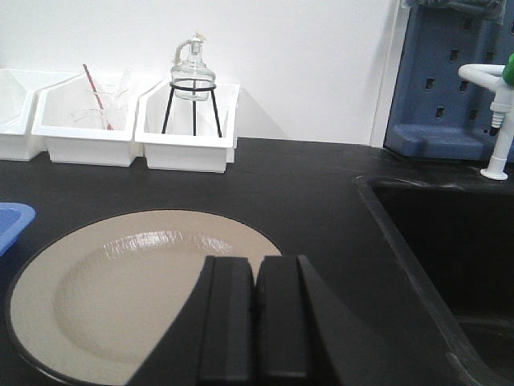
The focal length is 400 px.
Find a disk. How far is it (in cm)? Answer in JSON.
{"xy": [121, 290], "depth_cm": 34.4}
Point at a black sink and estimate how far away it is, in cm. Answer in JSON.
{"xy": [450, 257], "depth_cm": 67.3}
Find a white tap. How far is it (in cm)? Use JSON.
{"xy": [498, 121], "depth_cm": 54.2}
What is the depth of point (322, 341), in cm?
7.6
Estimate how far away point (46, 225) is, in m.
0.48
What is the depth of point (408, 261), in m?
0.46
